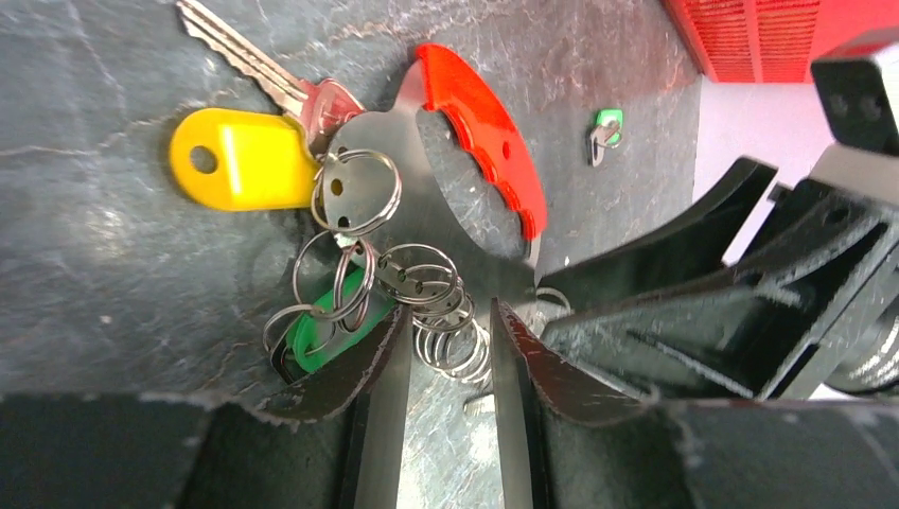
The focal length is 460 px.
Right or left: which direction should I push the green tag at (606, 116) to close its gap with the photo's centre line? left
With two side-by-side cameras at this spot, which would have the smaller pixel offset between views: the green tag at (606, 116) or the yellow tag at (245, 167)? the green tag
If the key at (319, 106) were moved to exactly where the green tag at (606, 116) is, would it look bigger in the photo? no
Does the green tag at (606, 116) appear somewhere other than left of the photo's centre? yes
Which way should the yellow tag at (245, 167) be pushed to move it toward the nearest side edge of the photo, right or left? left
